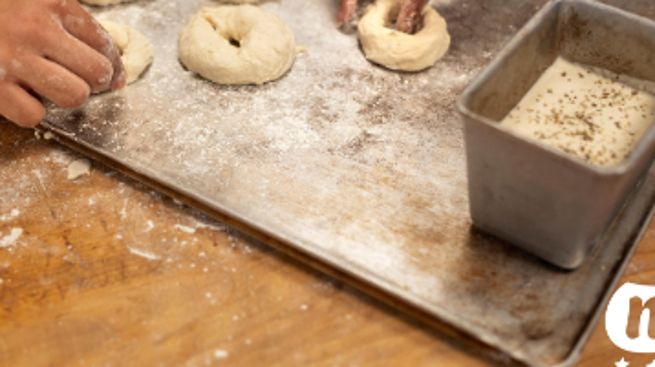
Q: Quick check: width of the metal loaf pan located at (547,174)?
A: about 12.5cm
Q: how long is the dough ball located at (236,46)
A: about 9.5cm
